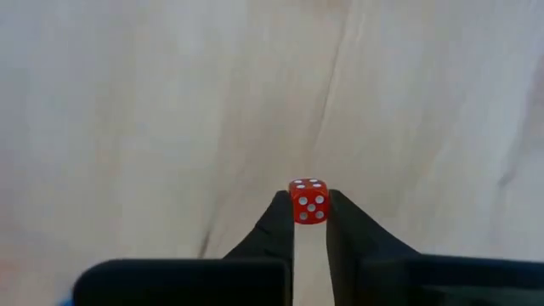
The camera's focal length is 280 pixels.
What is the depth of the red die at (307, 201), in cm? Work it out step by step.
Real span ≈ 1.3 cm
Opposite edges: (293, 204), (329, 197)
Span in pixels = √((329 − 293)² + (204 − 197)²) = 37 px
Depth = focal length × real span / span in pixels = 280 × 1.3 / 37 = 9.8 cm
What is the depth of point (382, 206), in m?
0.150
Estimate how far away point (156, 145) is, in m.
0.141
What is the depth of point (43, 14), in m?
0.133
